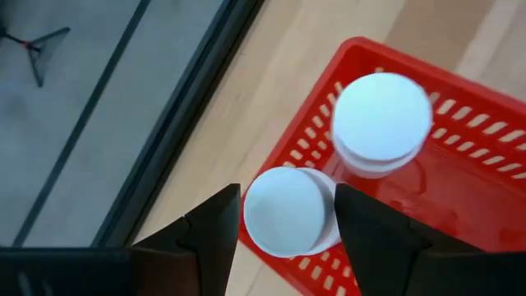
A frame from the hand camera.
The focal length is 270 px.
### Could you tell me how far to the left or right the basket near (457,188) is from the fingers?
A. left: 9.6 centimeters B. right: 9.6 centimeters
B

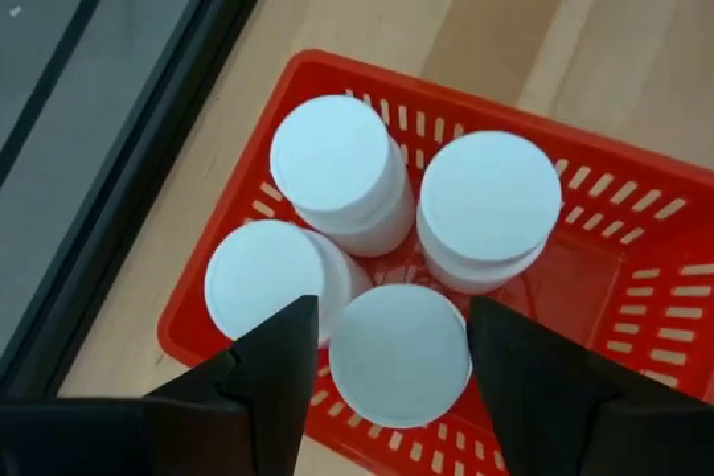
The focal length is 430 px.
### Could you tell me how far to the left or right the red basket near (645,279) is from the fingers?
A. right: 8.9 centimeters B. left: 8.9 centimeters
A

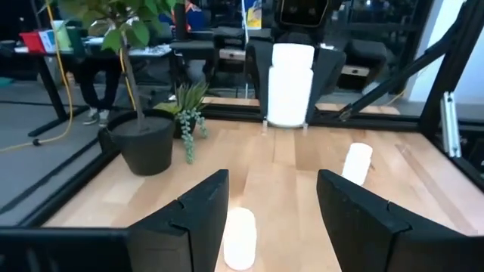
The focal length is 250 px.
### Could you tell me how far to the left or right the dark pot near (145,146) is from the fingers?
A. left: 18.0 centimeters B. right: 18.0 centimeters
A

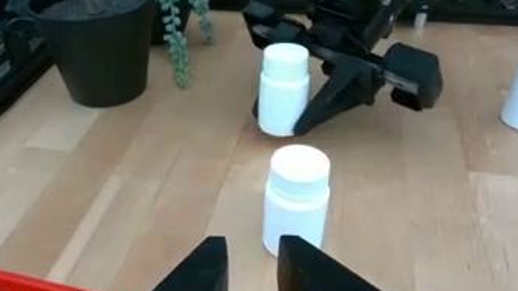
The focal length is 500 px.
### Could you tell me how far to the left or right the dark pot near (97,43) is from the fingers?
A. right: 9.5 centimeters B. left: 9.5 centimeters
B

